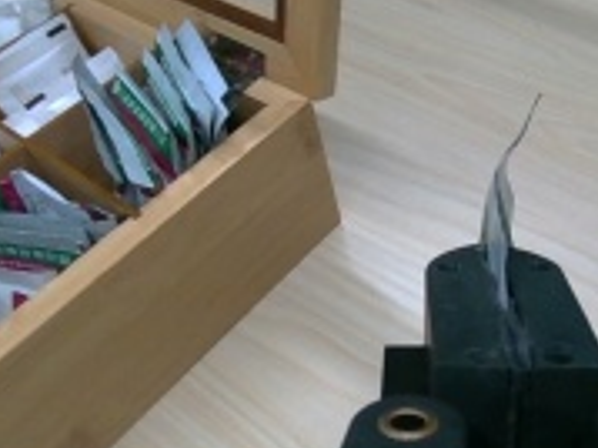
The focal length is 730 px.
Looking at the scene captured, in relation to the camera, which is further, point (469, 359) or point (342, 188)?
point (342, 188)

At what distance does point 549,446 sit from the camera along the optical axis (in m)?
0.075

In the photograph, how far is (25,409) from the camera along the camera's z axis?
10.03 inches

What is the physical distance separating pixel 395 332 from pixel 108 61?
18.5 cm

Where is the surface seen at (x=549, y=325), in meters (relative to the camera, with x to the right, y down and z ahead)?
(0.030, 0.012, 0.083)

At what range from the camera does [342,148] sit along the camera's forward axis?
0.382 metres

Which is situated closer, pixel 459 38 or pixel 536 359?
pixel 536 359

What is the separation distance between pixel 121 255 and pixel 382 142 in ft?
0.551

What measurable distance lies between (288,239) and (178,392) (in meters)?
0.079

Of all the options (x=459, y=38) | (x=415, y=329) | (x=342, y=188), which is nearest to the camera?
(x=415, y=329)

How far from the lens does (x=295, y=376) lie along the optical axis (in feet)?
0.977

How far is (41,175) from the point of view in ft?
1.007

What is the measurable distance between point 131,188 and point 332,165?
0.124 m

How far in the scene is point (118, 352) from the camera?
275 millimetres

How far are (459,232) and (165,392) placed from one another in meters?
0.145

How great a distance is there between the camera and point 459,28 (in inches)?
16.98

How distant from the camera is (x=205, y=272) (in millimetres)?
292

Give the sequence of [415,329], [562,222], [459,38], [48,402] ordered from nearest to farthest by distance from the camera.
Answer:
[48,402] < [415,329] < [562,222] < [459,38]

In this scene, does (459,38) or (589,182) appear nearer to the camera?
(589,182)

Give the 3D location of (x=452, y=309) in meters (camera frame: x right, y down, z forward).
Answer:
(0.020, 0.011, 0.090)

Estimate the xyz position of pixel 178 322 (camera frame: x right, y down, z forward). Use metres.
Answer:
(-0.045, 0.039, 0.292)

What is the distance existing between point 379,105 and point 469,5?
0.106 m

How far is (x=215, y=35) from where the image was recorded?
324mm
